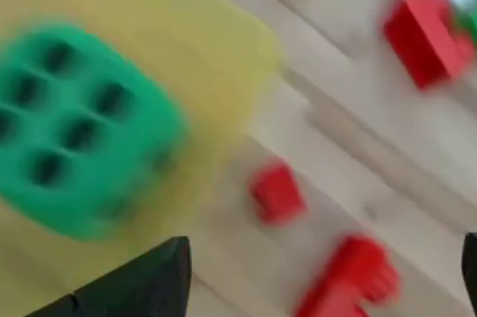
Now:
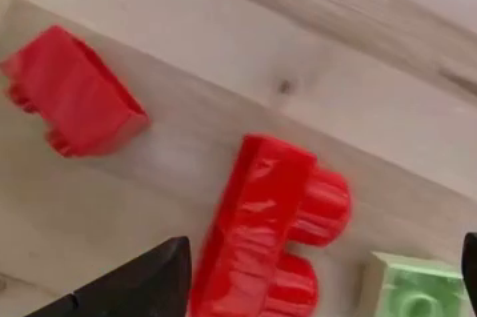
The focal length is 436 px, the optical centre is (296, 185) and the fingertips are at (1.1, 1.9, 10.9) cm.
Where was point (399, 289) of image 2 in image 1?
out of view
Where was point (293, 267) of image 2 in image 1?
[359, 313]
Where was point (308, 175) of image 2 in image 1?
[379, 261]
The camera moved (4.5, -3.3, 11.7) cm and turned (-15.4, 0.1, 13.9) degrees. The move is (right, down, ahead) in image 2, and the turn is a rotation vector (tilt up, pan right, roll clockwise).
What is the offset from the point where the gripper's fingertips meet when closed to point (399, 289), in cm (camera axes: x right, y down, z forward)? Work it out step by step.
Match in image 1: out of view, so can't triangulate
Depth by eye: about 15.2 cm
Right of the camera = (x - centre x) * depth / focal length = (399 - 296) * 15.2 / 436 = 3.6 cm
Down from the camera = (y - centre y) * depth / focal length = (289 - 185) * 15.2 / 436 = 3.6 cm
From the fingertips = (right, down, depth) - fingertips = (3.6, 3.6, 15.2) - (1.1, 1.9, 10.9) = (2.5, 1.7, 4.3) cm
Would closing now pinch that exact spot? no
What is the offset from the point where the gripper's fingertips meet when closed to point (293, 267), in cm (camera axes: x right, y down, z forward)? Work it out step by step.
Match in image 1: (359, 313)
Lens distortion: small
With the camera's turn undone = (359, 313) rotated by (15.4, -0.1, -13.9) degrees = (370, 176)
Parallax in y = 176 - 267 = -91 px
Pixels from centre = 176 - 185 = -9 px
Depth = (focal length * move down - pixels from centre * move ahead) / parallax = (436 * (-3.3) - (-9) * 11.7) / (-91) = (-1438.8 - (-105.3)) / (-91) = -1333.5 / (-91) = 14.7 cm
Right of the camera = (x - centre x) * depth / focal length = (293 - 296) * 14.7 / 436 = -0.1 cm
Down from the camera = (y - centre y) * depth / focal length = (267 - 185) * 14.7 / 436 = 2.8 cm
From the fingertips = (right, down, depth) - fingertips = (-0.1, 2.8, 14.7) - (1.1, 1.9, 10.9) = (-1.2, 0.9, 3.8) cm
Would closing now pinch that exact spot? no
